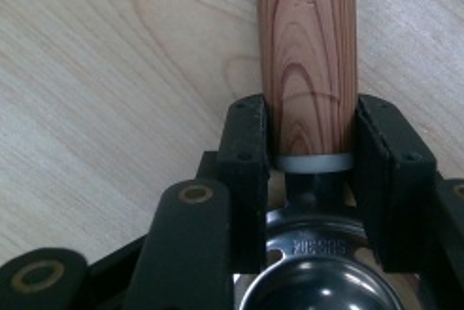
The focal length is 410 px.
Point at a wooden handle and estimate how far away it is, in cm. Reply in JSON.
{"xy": [302, 14], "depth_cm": 8.5}
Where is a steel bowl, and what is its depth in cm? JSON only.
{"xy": [321, 295], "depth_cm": 8.4}
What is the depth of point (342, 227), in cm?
8.8
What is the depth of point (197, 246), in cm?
6.0
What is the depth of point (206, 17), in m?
0.108
